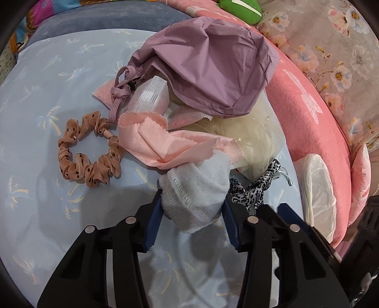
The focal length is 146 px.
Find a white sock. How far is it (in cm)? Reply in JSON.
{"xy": [197, 187], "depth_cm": 9.6}
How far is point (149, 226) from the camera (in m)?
0.07
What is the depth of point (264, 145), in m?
0.14
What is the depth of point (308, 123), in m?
0.31
